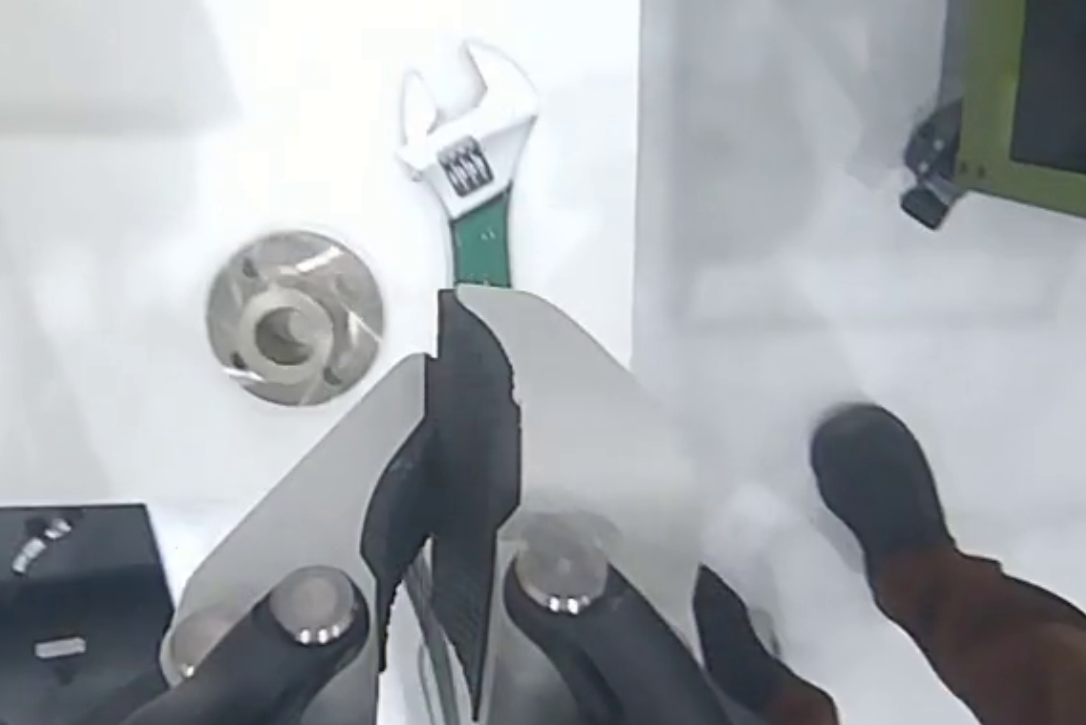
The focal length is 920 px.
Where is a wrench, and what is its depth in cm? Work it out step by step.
Pixel: (461, 153)
Edge pixels: (397, 155), (516, 166)
Span in the image = √((516 - 397)² + (166 - 155)²) = 120 px
Real span ≈ 3.5 cm
Depth = focal length · real span / span in the image = 920 · 3.5 / 120 = 26.8 cm
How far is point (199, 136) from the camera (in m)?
0.28
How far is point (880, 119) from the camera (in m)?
0.85
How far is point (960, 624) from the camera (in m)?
0.80
